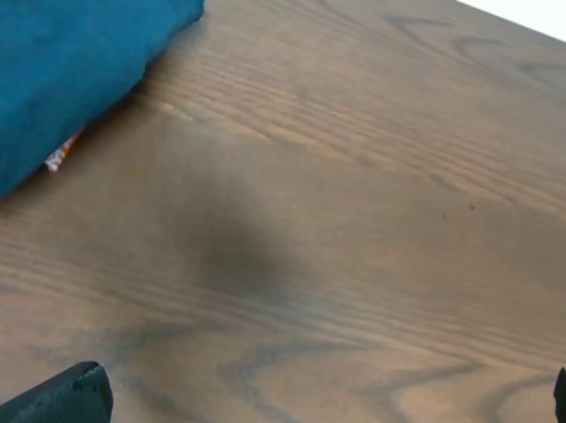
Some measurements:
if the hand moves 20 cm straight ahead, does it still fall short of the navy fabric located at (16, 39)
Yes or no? Yes.
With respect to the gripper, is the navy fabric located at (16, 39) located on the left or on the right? left
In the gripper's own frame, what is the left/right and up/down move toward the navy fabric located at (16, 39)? Left: 19.7 cm and up: 4.4 cm.
